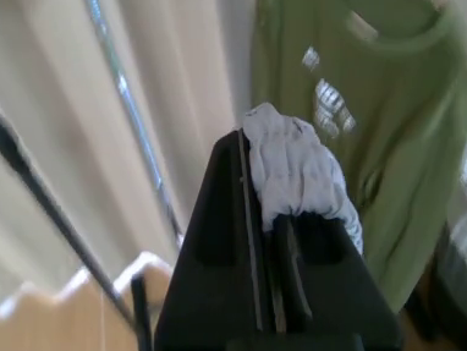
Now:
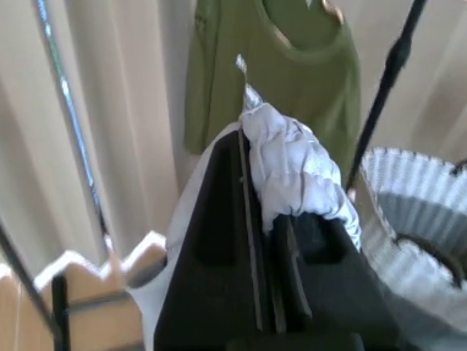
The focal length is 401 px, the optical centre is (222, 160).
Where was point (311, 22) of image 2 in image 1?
[397, 6]
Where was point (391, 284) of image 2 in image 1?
out of view
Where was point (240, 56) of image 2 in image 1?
[311, 50]
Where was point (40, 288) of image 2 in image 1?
[120, 290]
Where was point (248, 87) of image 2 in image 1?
[322, 82]
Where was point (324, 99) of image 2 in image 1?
[421, 96]
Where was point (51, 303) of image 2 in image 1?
[132, 305]
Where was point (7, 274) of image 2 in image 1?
[89, 278]
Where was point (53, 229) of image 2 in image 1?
[127, 232]
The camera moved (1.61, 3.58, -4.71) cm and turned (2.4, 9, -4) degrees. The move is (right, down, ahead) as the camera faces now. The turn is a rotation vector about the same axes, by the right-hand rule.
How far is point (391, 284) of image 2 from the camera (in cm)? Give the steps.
In image 1: out of view, so can't triangulate
Depth ≈ 90.2 cm
